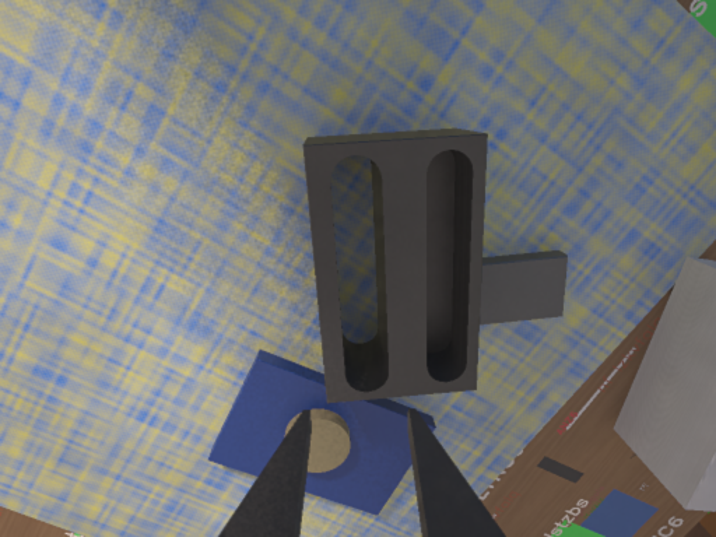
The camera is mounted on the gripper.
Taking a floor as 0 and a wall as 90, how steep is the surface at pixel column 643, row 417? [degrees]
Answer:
About 90 degrees
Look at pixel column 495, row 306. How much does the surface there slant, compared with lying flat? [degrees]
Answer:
About 0 degrees
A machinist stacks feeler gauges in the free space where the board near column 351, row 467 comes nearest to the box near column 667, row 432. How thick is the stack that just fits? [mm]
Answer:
About 128 millimetres
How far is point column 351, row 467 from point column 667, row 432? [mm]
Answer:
About 192 millimetres
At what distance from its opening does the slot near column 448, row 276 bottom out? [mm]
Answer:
About 29 millimetres
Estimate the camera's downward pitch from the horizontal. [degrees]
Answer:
About 70 degrees
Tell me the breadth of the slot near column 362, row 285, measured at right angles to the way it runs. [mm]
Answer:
About 22 millimetres
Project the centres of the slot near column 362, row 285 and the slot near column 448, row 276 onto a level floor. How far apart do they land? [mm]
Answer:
About 40 millimetres
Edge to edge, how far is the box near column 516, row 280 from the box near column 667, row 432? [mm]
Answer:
About 70 millimetres
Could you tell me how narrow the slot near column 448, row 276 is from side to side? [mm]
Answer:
About 20 millimetres
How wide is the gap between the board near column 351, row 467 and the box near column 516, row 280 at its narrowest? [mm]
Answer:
About 74 millimetres
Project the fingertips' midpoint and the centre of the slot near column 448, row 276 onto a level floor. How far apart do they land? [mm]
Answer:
About 51 millimetres
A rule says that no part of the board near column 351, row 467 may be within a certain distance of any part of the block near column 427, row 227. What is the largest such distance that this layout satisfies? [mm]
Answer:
About 14 millimetres
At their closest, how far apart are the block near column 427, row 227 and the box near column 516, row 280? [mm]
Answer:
About 12 millimetres
